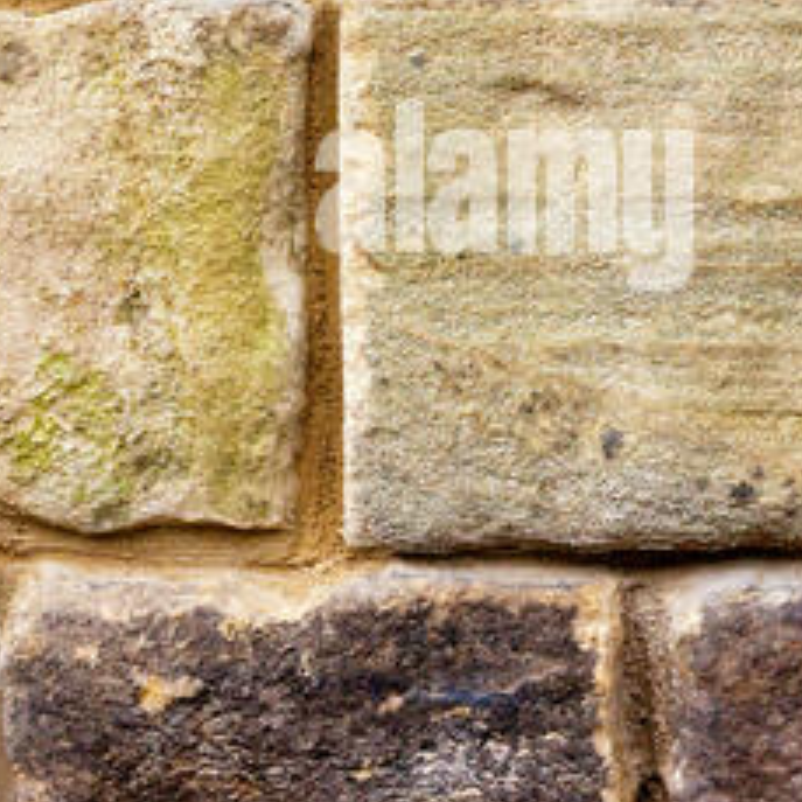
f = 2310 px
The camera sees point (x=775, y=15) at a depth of one hundred twenty-two centimetres.
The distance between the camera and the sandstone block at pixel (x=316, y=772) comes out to one hundred twenty-one centimetres.
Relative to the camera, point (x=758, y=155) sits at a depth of one hundred twenty-one centimetres.
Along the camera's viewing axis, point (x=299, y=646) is one hundred twenty-two centimetres out.
